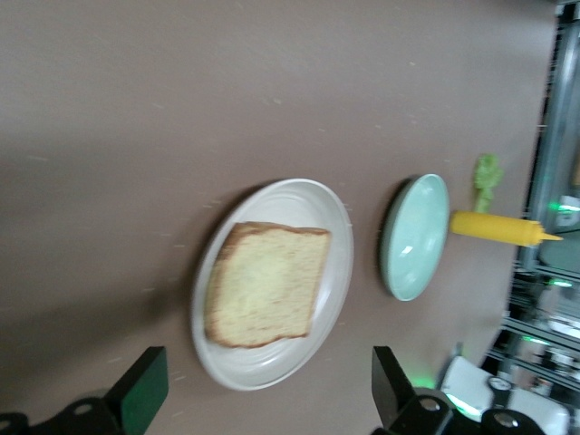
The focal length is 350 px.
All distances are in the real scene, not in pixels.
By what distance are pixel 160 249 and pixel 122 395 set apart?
0.15 metres

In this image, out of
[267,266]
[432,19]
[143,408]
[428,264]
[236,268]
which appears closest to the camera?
[143,408]

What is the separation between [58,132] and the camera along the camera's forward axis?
0.19 meters

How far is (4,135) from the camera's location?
0.18 metres

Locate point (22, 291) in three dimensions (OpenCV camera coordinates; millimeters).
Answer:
(-152, 39, 195)

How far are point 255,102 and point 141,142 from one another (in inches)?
4.00

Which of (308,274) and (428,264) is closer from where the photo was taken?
(308,274)

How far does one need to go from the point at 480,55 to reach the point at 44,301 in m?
0.76

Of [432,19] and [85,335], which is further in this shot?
[432,19]

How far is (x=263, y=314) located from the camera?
0.31m

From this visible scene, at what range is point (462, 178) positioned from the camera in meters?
0.71

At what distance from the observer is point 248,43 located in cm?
27.3

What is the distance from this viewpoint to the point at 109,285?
9.04 inches

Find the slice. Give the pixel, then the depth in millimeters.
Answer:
(268,285), 308 millimeters

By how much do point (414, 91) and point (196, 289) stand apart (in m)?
0.41

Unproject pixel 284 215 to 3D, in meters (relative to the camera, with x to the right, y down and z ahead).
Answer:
(-0.008, -0.006, 0.334)

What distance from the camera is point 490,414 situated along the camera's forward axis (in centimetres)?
9.8

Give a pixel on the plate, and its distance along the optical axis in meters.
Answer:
(335, 300), 0.398 meters

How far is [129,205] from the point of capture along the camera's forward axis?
0.753 ft
